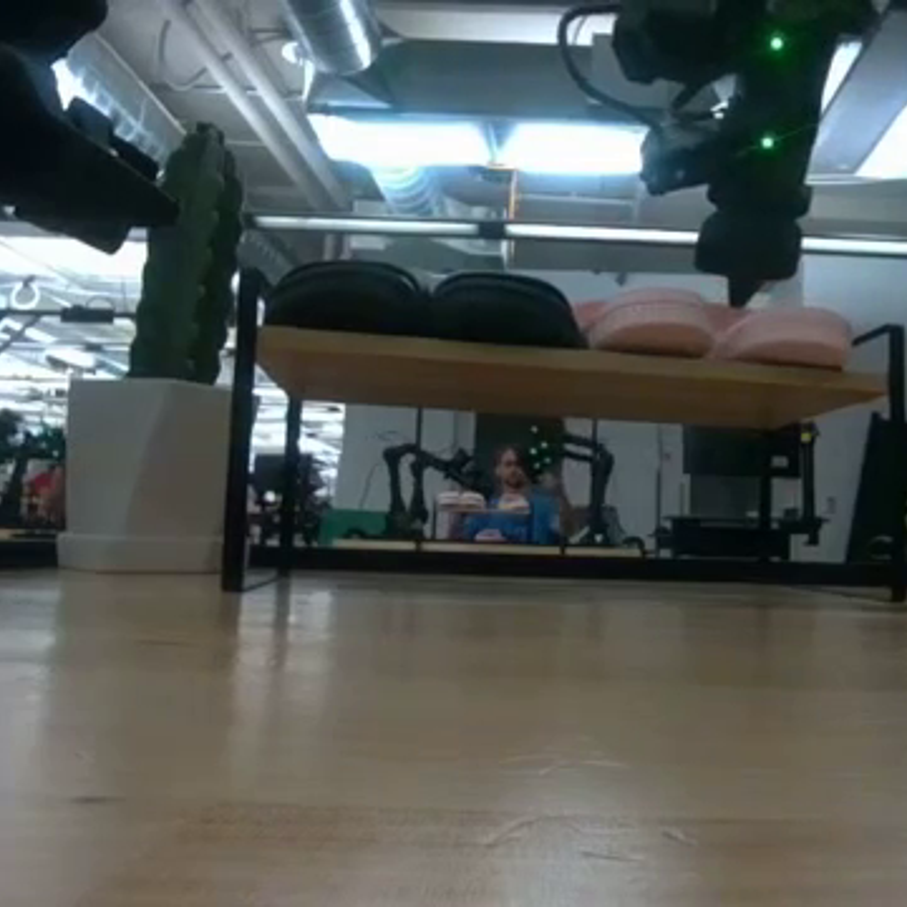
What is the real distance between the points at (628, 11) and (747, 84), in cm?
8.6
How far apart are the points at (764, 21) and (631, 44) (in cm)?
8.5
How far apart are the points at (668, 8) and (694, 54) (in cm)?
3.0
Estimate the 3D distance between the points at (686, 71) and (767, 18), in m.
0.059
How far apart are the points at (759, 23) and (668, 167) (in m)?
0.096
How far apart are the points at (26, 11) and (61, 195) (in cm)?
8.9
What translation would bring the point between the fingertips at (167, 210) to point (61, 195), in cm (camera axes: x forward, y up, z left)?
-1.3, 0.2, 3.6
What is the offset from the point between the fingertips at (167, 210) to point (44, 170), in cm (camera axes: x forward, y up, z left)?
-1.2, 1.3, 4.4
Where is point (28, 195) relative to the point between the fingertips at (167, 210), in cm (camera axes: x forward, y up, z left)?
-1.6, 0.1, 4.7
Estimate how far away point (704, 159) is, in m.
0.536
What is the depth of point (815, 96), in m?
0.501
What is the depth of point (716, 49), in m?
0.505
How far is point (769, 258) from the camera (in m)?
0.497
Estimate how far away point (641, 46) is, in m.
0.516
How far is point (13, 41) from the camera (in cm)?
35.4
